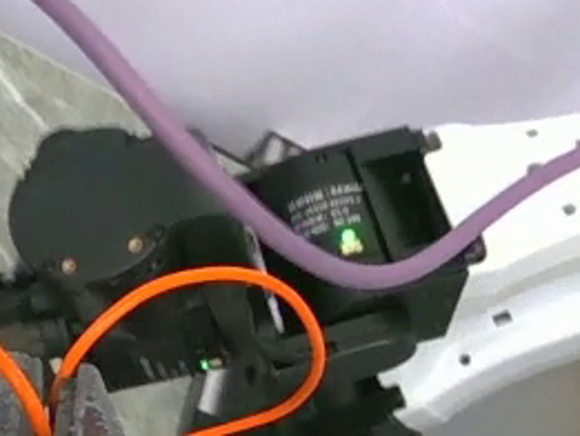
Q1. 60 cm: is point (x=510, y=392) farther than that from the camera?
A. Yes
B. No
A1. A. Yes

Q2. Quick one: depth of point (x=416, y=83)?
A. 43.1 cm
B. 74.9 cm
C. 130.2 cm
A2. B. 74.9 cm

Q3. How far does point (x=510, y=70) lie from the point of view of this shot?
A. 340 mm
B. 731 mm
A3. B. 731 mm

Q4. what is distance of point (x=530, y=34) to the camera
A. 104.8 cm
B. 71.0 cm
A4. B. 71.0 cm

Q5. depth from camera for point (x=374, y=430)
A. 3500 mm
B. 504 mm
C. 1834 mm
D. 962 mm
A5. B. 504 mm

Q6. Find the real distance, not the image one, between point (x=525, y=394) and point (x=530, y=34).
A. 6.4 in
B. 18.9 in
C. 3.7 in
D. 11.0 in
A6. D. 11.0 in

